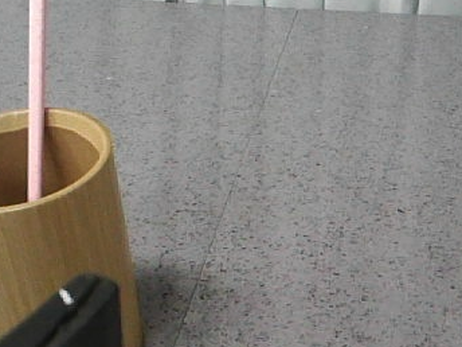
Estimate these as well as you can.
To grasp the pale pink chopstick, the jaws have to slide left.
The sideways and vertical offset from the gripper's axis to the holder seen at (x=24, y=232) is 4.3 in left and 2.5 in down.
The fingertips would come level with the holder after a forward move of 5.7 in.
